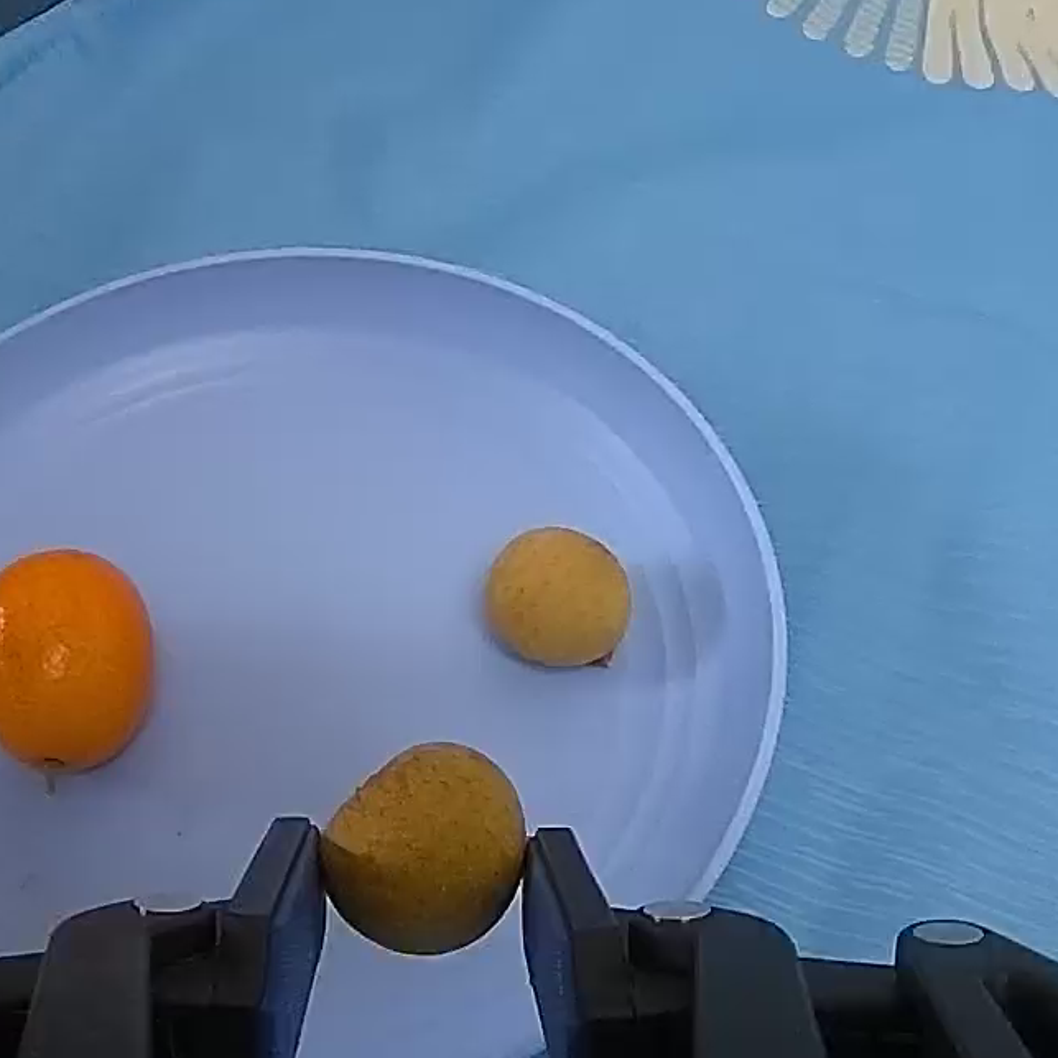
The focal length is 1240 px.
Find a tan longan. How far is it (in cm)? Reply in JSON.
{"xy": [560, 598], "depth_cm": 22.1}
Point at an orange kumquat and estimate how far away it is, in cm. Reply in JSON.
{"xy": [63, 654], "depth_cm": 20.8}
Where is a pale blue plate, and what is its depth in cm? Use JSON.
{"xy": [273, 349], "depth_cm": 27.6}
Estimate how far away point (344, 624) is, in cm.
23.8
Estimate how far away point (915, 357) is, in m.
0.279
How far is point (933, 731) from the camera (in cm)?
22.1
